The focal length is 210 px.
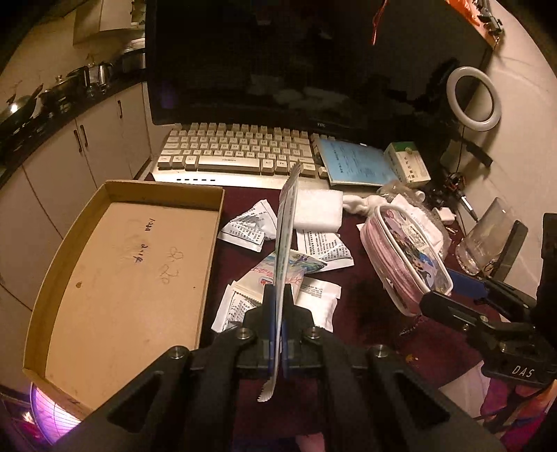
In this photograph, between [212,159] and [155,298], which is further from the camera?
[212,159]

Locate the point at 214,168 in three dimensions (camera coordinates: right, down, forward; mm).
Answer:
(-106, -111, 338)

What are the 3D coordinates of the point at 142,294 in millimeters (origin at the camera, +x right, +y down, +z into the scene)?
(-146, 65, 192)

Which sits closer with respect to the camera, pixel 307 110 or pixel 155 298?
pixel 155 298

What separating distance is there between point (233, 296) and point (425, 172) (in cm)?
45.4

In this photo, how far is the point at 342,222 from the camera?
0.32m

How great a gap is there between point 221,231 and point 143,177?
1.57 m

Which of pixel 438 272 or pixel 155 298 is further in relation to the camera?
pixel 155 298

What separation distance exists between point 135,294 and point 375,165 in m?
0.47

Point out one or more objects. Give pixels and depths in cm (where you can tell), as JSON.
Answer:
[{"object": "flat white sachet", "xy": [284, 240]}, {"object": "keyboard", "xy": [240, 153], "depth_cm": 35.5}, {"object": "open cardboard tray", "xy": [216, 223]}, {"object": "drinking glass", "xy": [484, 243]}, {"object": "dark monitor", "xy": [296, 59], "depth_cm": 29.1}, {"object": "dark red tabletop", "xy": [362, 296], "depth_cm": 24.3}]

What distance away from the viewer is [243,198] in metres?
0.33

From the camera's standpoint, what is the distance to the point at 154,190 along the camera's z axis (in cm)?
26.7

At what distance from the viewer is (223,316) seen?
17.9cm

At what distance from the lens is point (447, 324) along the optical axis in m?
0.10

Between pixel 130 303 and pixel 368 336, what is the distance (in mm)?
266

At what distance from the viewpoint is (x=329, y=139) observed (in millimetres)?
409

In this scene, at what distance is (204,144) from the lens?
1.158 feet

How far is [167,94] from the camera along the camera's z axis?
31.5cm
